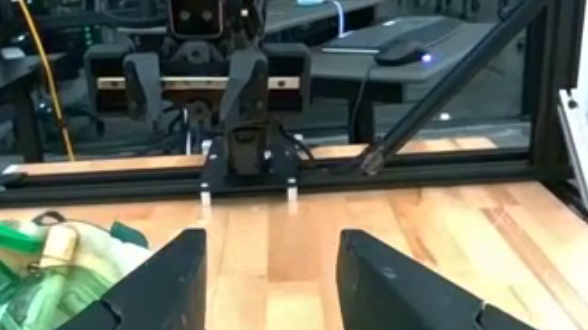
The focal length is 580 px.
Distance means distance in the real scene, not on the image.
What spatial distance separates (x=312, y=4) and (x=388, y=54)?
390mm

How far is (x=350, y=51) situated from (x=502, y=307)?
2.597ft

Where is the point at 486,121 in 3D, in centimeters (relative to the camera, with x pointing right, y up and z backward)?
(109.3, 25.7, -351.6)

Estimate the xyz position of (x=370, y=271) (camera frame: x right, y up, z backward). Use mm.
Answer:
(11, -16, -90)

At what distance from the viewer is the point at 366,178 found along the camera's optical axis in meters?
0.730

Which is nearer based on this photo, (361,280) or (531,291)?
(361,280)

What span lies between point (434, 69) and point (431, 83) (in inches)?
2.21

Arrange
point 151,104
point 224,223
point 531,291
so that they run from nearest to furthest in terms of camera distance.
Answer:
point 151,104 < point 531,291 < point 224,223

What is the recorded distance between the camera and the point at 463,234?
61.9 centimetres

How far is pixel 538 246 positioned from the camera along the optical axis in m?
0.591

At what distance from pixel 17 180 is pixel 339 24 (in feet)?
2.829

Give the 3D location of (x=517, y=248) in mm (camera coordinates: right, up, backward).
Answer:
(210, -79, -589)

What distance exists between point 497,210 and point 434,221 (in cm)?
7.4

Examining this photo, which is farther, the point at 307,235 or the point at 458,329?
the point at 307,235

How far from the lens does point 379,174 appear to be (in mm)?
737

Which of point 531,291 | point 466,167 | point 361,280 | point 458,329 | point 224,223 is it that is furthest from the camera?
point 466,167

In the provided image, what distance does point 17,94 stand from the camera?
2220mm

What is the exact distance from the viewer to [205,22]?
1.553ft

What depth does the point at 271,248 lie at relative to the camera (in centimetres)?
60.4

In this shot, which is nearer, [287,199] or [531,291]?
[531,291]

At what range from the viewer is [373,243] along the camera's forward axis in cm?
10.1

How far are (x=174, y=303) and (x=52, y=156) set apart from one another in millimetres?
2961

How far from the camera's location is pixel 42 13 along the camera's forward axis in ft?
10.786
